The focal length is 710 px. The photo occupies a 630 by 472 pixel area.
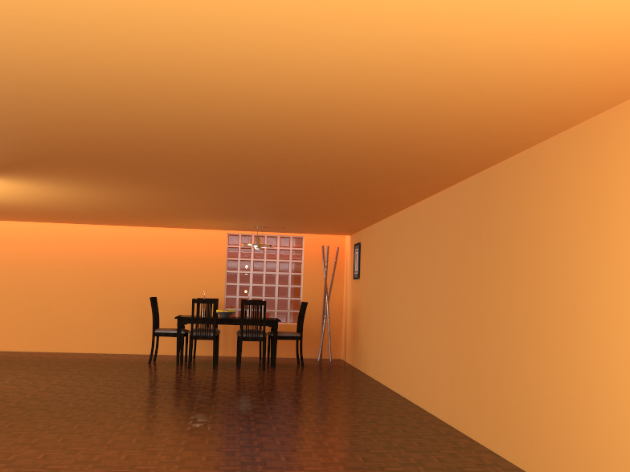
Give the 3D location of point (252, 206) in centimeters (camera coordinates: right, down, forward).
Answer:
(-60, -28, 684)

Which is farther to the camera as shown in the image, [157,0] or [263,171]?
[263,171]

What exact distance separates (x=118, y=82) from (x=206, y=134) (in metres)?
0.92

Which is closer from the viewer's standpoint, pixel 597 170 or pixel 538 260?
pixel 597 170

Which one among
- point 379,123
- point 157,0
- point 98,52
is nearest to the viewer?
point 157,0

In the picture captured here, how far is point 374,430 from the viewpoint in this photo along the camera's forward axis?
4.69 meters

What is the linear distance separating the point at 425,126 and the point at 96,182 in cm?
314

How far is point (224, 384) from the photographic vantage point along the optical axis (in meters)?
6.78

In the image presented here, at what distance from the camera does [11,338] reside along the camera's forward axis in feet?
31.2

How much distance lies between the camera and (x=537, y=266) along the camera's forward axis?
3.68 metres

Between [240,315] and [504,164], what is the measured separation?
5752 mm

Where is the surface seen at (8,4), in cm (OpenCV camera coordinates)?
(-91, -69, 213)

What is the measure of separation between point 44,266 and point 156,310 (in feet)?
6.42

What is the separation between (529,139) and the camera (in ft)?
12.0

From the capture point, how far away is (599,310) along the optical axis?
3.04 metres

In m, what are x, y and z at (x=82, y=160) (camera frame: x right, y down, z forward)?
(-1.53, -0.49, 4.69)

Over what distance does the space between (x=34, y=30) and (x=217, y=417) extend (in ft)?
10.9

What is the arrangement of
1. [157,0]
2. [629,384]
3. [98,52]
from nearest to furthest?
1. [157,0]
2. [98,52]
3. [629,384]

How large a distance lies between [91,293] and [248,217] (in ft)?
10.4

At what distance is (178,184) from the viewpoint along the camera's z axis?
557 centimetres

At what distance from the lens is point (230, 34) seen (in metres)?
2.32

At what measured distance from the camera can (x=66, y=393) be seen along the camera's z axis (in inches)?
231
